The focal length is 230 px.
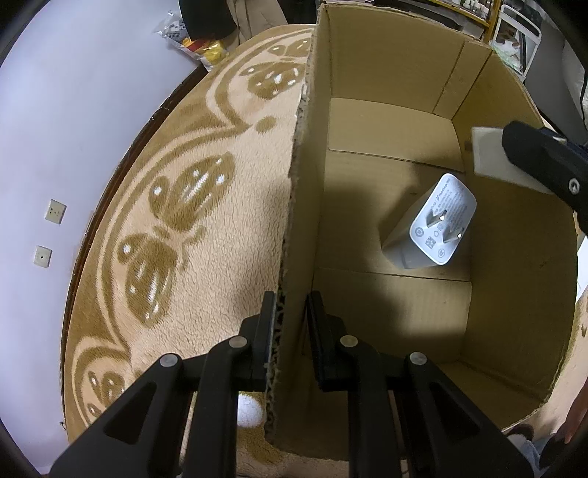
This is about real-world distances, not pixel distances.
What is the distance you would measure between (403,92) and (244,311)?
24.6cm

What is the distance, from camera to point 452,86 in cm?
13.0

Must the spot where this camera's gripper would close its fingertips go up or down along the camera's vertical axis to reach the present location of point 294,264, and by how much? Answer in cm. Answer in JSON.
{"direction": "up", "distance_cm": 2.6}

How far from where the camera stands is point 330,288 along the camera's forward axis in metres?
0.160

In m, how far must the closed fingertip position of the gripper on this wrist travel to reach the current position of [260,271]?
0.055

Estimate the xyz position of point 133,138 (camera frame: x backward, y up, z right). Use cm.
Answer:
(-78.4, 47.0, -73.1)

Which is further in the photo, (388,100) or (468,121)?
(388,100)

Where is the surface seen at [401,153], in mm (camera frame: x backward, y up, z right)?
(-173, 76, 97)

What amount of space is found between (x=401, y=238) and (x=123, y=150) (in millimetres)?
1129

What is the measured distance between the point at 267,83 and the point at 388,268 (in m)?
0.262

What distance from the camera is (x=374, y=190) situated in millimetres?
170

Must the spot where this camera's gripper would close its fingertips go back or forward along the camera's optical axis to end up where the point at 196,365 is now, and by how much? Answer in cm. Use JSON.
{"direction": "back", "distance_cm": 6.3}

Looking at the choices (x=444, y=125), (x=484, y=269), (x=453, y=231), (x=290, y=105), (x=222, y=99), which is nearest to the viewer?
(x=453, y=231)

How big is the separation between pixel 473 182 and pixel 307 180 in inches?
6.58

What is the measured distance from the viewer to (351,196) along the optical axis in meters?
0.172

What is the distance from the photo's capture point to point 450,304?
144 mm

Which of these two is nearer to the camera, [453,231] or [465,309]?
[453,231]

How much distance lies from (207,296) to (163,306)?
0.179ft

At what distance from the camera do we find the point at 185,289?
0.615ft

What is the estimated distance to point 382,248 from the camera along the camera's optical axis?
15.8 centimetres

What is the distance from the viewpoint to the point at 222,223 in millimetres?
197

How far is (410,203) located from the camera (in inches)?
6.46

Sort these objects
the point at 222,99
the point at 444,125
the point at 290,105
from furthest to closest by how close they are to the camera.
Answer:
the point at 222,99
the point at 290,105
the point at 444,125

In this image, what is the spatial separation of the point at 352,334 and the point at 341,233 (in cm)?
7.5

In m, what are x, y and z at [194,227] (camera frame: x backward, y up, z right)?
(-0.202, 0.012, -0.093)

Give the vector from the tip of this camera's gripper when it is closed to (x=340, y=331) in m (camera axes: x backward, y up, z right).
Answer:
(0.045, -0.002, 0.020)

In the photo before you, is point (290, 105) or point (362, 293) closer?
point (362, 293)
